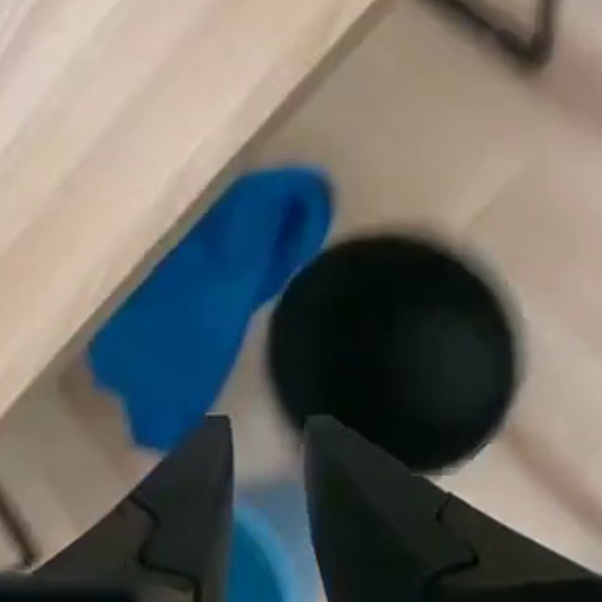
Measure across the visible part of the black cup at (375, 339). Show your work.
Real size ≈ 7.5 cm
Edges: (277, 305), (514, 388)
Size in the image = √((514 − 277)² + (388 − 305)²) = 251 px
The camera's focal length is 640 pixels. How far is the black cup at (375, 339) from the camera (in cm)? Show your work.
Depth = focal length × real size / size in the image = 640 × 7.5 / 251 = 19.1 cm
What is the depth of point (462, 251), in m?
0.308
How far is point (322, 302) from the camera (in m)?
0.204
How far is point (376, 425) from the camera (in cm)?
19.6
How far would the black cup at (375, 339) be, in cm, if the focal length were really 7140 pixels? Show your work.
Depth = focal length × real size / size in the image = 7140 × 7.5 / 251 = 213.3 cm
